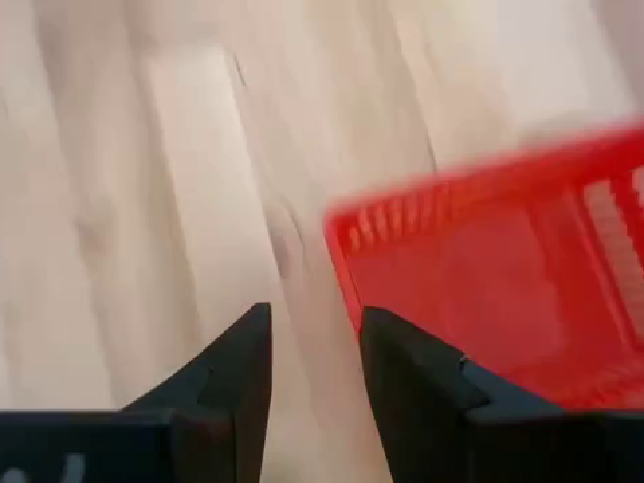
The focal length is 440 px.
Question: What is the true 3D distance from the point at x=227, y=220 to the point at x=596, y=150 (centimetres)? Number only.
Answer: 17.9

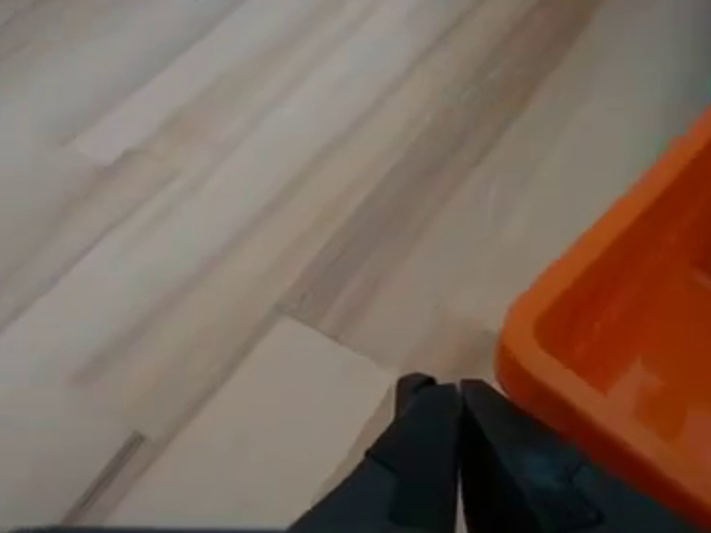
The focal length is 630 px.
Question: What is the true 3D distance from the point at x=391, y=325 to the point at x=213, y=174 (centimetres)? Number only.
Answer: 9.5

